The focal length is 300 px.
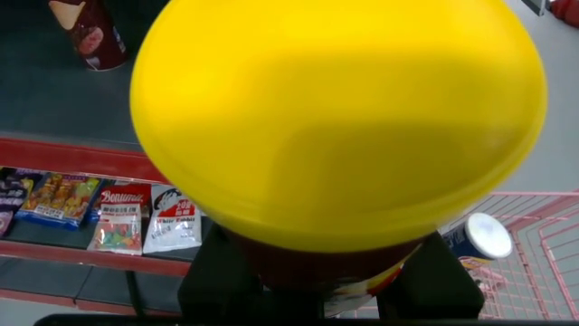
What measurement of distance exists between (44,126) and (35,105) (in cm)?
5.1

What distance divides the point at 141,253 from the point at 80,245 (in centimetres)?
14.4

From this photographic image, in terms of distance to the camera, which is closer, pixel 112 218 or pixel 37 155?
pixel 37 155

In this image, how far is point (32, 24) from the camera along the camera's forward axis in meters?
0.508

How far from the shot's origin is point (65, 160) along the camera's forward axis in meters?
0.361

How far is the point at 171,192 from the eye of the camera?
2.394 ft

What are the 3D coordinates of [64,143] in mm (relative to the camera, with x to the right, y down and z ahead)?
(-266, -28, 356)

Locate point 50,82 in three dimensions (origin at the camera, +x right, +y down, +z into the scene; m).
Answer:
(-0.338, -0.120, 0.425)

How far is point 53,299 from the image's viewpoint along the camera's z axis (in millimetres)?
994

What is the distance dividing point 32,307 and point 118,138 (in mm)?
1101

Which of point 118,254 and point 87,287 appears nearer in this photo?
point 118,254

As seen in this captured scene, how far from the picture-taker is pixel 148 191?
0.733m

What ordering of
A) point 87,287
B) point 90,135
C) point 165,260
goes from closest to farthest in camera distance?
point 90,135
point 165,260
point 87,287

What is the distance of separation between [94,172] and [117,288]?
2.726ft

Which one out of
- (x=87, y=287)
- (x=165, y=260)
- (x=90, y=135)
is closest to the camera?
(x=90, y=135)

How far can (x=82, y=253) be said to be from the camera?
68.8cm

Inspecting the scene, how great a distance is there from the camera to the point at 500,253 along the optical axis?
16.11 inches

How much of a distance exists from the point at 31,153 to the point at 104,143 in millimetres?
94

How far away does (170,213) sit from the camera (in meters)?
0.707

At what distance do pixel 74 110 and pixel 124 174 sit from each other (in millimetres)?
121

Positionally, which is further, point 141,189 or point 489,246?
point 141,189

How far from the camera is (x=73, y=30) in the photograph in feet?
1.276

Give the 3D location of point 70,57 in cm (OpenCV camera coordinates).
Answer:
(-33.7, -17.0, 46.1)
